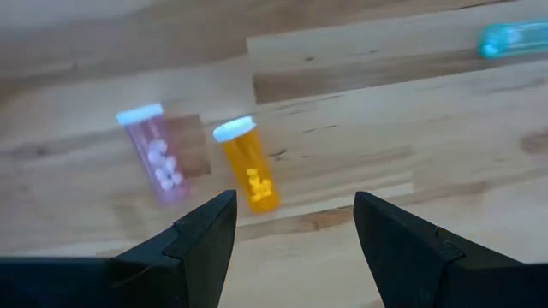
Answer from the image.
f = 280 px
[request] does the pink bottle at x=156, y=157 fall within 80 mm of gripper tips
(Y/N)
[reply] N
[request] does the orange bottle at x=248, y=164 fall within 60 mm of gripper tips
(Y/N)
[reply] N
